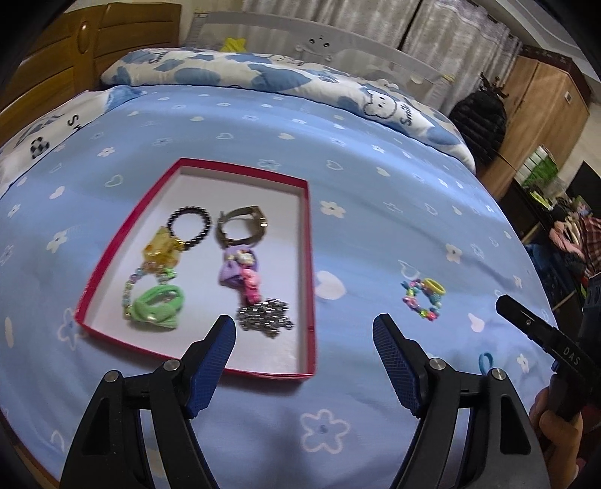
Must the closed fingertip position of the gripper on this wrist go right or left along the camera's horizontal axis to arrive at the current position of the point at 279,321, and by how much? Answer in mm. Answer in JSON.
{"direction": "left", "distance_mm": 23}

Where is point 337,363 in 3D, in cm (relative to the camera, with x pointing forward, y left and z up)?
(20.0, -3.2, -9.9)

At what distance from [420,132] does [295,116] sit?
2.154 ft

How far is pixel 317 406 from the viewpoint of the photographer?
0.166 metres

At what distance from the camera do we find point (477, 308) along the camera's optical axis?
0.301 m

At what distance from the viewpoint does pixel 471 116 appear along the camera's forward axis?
56.48 inches

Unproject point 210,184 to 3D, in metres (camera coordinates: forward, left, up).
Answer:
(0.321, 0.142, 0.112)

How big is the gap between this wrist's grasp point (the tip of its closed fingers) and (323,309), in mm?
111

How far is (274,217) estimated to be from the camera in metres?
0.311

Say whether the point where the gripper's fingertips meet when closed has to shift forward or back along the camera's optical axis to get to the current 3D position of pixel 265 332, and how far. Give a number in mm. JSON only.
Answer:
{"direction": "forward", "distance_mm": 72}

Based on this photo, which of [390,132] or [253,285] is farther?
[390,132]

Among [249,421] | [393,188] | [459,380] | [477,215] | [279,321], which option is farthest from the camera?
[477,215]

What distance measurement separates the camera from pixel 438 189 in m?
0.576

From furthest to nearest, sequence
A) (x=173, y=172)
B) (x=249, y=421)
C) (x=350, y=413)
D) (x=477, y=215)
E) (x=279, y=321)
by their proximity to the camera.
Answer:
1. (x=477, y=215)
2. (x=173, y=172)
3. (x=279, y=321)
4. (x=350, y=413)
5. (x=249, y=421)

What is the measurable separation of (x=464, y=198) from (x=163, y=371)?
0.845 m

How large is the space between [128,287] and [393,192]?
494mm

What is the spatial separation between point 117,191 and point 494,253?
0.811 meters

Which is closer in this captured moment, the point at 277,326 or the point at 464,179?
the point at 277,326

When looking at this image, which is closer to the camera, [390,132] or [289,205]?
[289,205]

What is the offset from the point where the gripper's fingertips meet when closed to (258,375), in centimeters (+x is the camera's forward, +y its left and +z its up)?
(2.0, 3.3, -5.0)

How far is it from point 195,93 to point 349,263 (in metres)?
0.836

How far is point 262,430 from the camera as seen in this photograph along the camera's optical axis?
0.141m

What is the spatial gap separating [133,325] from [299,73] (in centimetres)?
106.4

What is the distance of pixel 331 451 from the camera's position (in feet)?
0.454

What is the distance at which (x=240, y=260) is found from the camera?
0.224 meters

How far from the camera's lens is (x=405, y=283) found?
290 millimetres

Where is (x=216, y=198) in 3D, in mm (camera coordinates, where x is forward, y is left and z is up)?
(304, 124, 84)
